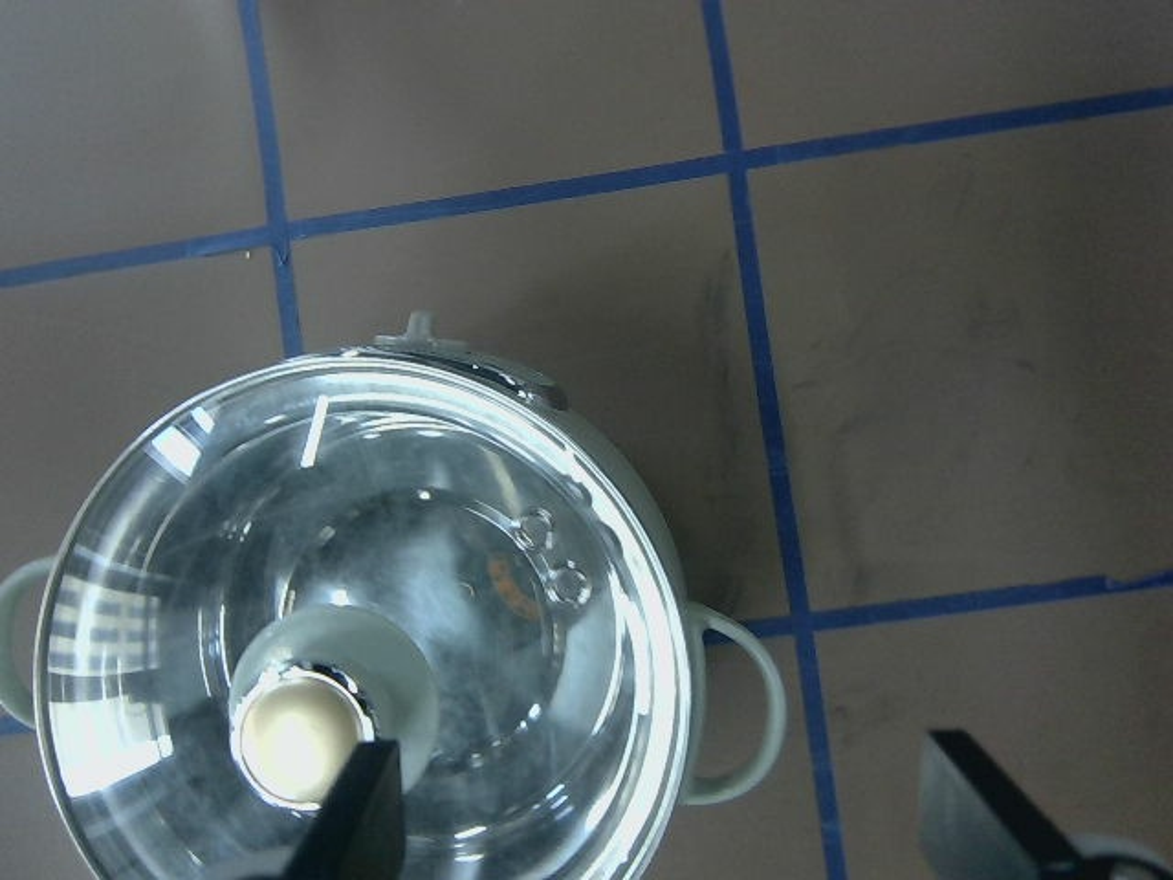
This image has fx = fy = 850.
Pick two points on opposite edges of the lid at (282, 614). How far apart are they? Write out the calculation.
Actual size ≈ 23.9 cm
Opposite edges: (42, 616), (676, 613)
Size in pixels = √((676 - 42)² + (616 - 613)²) = 634 px
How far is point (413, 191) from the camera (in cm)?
44.9
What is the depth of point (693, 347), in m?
0.440
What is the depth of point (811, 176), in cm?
43.9
